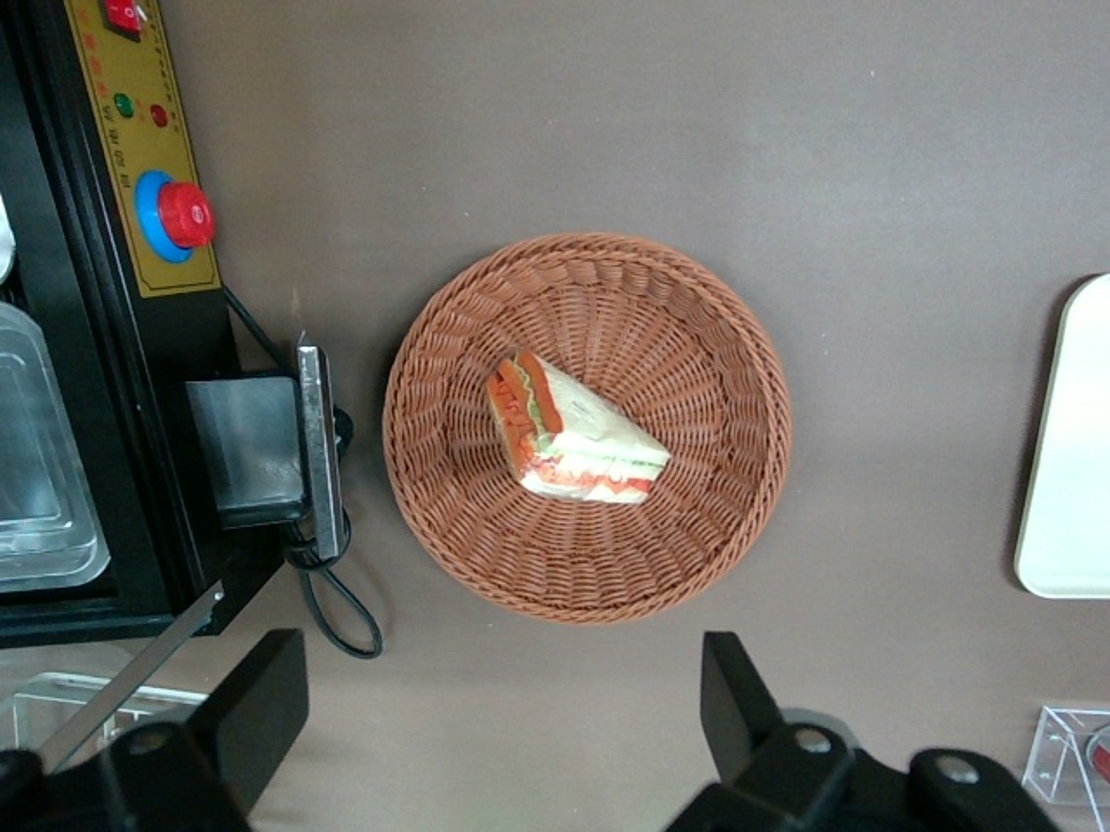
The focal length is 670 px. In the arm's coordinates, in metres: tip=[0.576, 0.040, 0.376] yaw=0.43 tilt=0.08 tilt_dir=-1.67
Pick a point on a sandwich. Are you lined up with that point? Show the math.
Sandwich: pixel (583, 444)
Where the gripper would land: (554, 412)
Error right in the image ≈ 0.017 m
Error up in the image ≈ -0.020 m
Image right, in the arm's axes = (cos(yaw), sin(yaw)) = (cos(0.43), sin(0.43)) = (0.909, 0.417)
Image up, in the arm's axes = (-sin(yaw), cos(yaw)) = (-0.417, 0.909)
Move = error right × image right + error up × image up = 0.017 × (0.909, 0.417) + (-0.020) × (-0.417, 0.909) = (0.024, -0.011) m
Target = tip + move = (0.576, 0.040) + (0.024, -0.011) = (0.600, 0.029) m
Distance to move = √(0.024² + (-0.011)²) = 0.026 m
Lined up (within 0.02 m)? 0.026 ≥ 0.02, so no
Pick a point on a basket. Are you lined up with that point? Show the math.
Basket: pixel (694, 311)
Where the gripper would land: (554, 412)
Error right in the image ≈ 0.097 m
Error up in the image ≈ 0.055 m
Image right, in the arm's axes = (cos(yaw), sin(yaw)) = (cos(0.43), sin(0.43)) = (0.909, 0.417)
Image up, in the arm's axes = (-sin(yaw), cos(yaw)) = (-0.417, 0.909)
Move = error right × image right + error up × image up = 0.097 × (0.909, 0.417) + 0.055 × (-0.417, 0.909) = (0.065, 0.090) m
Target = tip + move = (0.576, 0.040) + (0.065, 0.090) = (0.641, 0.130) m
Distance to move = √(0.065² + 0.090²) = 0.111 m
Lined up (within 0.02 m)? 0.111 ≥ 0.02, so no
